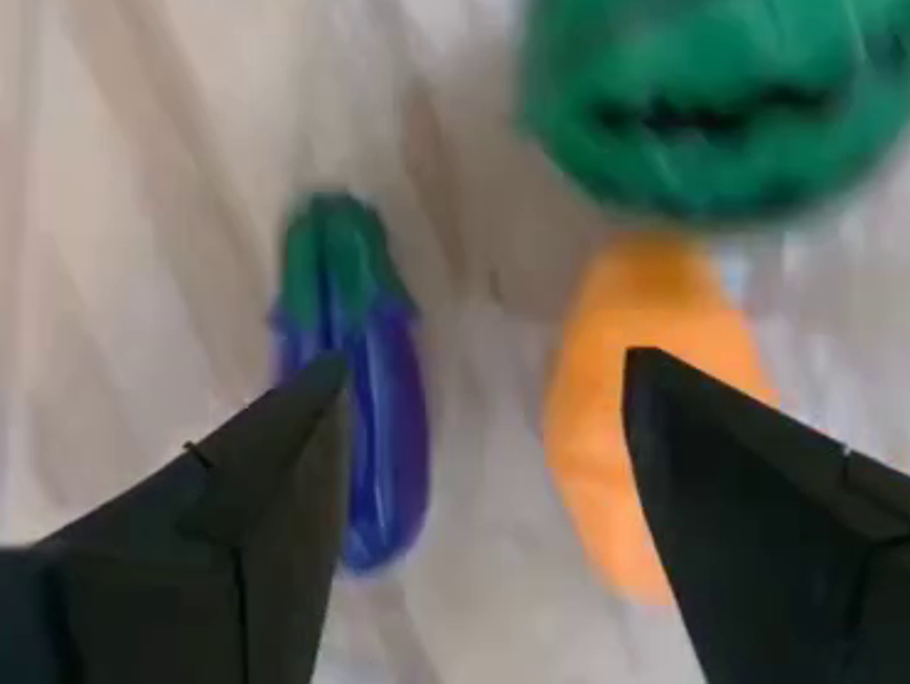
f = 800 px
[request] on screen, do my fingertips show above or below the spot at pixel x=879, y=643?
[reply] above
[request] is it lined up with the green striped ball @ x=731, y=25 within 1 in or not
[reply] no
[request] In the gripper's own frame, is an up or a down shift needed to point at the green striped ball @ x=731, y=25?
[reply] up
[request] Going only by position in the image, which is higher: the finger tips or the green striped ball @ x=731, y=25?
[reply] the green striped ball @ x=731, y=25
